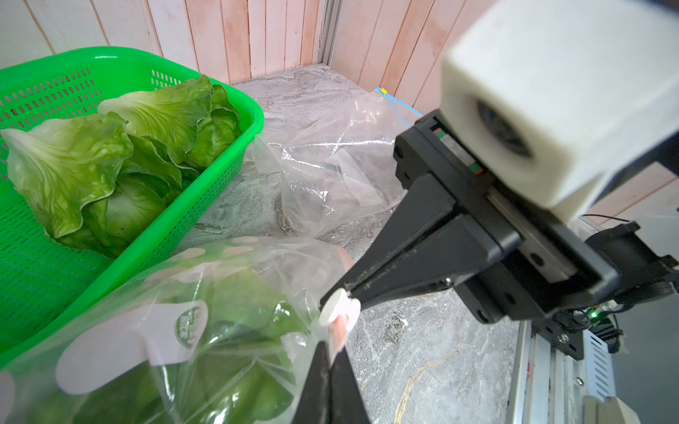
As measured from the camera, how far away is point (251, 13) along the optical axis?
523 mm

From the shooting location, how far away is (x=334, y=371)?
76 millimetres

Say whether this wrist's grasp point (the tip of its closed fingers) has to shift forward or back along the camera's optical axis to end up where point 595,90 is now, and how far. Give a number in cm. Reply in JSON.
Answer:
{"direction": "back", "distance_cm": 5.5}

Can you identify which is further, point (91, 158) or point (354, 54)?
point (354, 54)

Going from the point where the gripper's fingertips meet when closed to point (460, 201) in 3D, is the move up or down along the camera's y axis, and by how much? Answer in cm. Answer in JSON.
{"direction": "up", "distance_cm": 5.7}

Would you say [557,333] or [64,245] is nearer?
[64,245]

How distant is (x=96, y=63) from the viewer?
0.32 metres

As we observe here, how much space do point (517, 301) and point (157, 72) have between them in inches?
19.12

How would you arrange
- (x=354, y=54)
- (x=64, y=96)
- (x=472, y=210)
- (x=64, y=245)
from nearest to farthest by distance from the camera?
(x=472, y=210) < (x=64, y=245) < (x=64, y=96) < (x=354, y=54)

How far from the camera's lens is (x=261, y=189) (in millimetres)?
382

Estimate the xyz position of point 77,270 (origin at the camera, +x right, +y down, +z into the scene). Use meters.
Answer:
(-0.272, 0.053, 0.251)

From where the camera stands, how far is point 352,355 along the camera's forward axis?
272 mm

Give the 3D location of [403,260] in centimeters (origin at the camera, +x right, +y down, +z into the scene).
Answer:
(3.2, 1.9, 10.8)

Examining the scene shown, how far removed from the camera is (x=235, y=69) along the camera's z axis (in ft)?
1.86

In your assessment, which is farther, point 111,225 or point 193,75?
point 193,75

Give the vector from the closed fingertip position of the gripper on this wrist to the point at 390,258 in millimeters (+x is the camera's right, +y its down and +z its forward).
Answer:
(26, -32, 15)

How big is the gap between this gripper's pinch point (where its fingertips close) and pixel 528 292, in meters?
0.09

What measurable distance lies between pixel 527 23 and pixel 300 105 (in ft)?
1.87

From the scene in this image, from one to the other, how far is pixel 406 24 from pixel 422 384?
73.5 centimetres

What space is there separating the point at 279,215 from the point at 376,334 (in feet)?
0.67

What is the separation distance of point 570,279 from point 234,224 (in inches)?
13.17

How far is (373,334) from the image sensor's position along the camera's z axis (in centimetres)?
29.2

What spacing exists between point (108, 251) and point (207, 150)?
14.2 centimetres

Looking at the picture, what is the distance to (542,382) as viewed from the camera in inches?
12.19

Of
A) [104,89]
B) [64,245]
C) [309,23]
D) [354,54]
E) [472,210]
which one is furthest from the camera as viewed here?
[354,54]

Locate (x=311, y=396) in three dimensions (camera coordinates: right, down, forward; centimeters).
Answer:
(-0.6, 4.7, 6.6)

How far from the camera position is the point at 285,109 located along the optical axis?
534 millimetres
